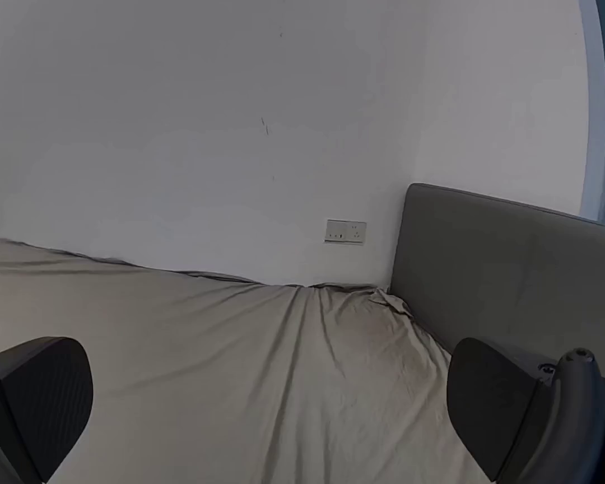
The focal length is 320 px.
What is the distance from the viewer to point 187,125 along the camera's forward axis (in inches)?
45.19

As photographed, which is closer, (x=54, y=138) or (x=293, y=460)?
(x=293, y=460)

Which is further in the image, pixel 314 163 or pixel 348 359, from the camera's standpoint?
pixel 314 163

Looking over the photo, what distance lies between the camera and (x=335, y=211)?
135.3cm

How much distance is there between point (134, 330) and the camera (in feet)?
2.727

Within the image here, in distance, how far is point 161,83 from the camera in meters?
1.079

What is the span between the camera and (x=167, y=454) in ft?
1.573

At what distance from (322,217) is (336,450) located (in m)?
0.942

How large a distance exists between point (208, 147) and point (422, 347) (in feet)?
3.540

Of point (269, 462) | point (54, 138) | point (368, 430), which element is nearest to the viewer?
point (269, 462)

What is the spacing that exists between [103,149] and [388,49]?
1.309 m

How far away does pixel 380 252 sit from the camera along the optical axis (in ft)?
4.735

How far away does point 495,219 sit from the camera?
79.9 cm

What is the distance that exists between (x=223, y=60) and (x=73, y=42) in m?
0.706

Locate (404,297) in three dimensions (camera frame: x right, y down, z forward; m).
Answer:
(0.427, 0.239, 1.295)

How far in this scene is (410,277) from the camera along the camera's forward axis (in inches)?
49.71

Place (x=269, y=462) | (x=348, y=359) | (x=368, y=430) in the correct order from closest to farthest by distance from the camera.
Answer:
(x=269, y=462) → (x=368, y=430) → (x=348, y=359)

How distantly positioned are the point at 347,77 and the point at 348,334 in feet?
3.281

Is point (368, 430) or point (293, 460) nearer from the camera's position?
point (293, 460)

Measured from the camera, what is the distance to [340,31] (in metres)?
1.139

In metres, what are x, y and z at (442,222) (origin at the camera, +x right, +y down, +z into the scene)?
(0.496, -0.056, 1.064)

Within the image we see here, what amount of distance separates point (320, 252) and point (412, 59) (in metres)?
0.964

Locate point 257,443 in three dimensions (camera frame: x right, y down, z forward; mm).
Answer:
(-77, 404, 556)
